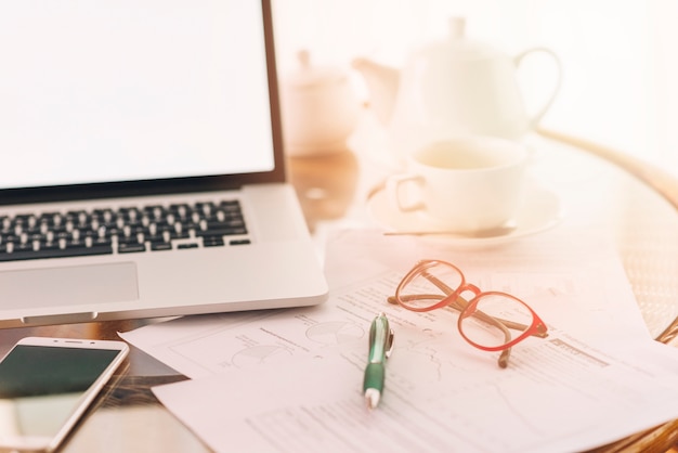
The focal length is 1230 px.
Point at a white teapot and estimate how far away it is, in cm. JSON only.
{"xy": [453, 93], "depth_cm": 117.2}
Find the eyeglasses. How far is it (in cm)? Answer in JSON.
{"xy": [472, 312], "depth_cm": 95.4}
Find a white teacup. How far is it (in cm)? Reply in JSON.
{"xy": [463, 183], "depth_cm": 105.0}
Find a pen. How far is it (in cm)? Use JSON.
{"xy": [377, 359], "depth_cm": 88.4}
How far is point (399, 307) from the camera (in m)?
0.982
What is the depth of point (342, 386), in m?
0.878
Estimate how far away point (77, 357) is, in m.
0.906
